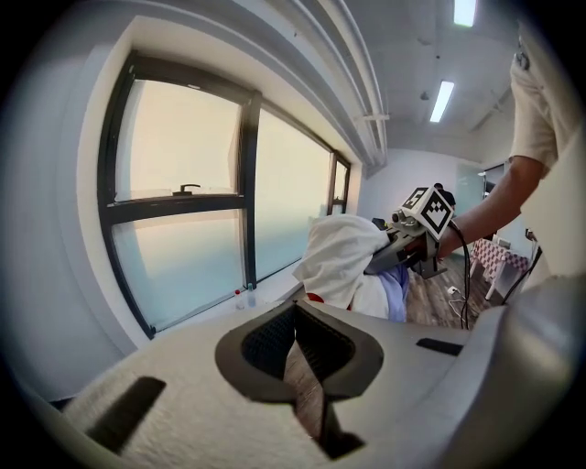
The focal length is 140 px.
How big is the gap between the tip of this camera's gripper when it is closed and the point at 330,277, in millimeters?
84

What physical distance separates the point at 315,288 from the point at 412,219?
20.3 centimetres

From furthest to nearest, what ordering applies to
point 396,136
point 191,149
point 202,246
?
point 396,136 > point 202,246 > point 191,149

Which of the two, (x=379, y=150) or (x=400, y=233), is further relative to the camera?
(x=379, y=150)

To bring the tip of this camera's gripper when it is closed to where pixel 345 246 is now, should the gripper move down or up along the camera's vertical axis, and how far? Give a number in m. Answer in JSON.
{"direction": "up", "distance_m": 0.034}

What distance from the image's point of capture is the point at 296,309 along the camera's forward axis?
0.097 meters

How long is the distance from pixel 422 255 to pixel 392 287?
0.091 m

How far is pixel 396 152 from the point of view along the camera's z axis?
2671 mm

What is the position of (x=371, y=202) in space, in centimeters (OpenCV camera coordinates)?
(201.9, -80.7, 330.2)

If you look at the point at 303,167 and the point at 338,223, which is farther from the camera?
the point at 303,167

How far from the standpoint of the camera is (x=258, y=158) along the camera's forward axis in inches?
39.88

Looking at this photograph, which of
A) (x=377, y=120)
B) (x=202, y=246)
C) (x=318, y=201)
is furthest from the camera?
(x=318, y=201)

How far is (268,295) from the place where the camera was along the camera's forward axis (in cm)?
113.0

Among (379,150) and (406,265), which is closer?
(406,265)

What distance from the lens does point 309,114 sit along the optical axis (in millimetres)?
1056

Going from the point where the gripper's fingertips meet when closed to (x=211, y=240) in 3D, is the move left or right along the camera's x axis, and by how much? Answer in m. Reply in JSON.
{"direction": "left", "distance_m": 0.570}

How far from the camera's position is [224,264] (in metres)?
0.978

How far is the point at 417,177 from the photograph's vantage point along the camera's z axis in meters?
2.546

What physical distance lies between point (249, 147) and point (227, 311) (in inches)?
46.42

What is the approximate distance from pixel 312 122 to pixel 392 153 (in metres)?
2.869

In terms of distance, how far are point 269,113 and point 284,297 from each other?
162.9cm

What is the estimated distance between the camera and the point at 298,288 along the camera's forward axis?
134.4 cm

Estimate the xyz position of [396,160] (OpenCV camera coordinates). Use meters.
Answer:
(2.548, -1.811, 2.731)

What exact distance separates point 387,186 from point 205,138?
378.7 centimetres

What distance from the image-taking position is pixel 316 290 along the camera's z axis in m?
0.186

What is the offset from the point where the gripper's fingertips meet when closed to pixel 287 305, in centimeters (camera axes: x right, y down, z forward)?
(-1.3, -0.1, -1.5)

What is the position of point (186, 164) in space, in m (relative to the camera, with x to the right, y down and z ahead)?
(-0.613, -0.396, 0.623)
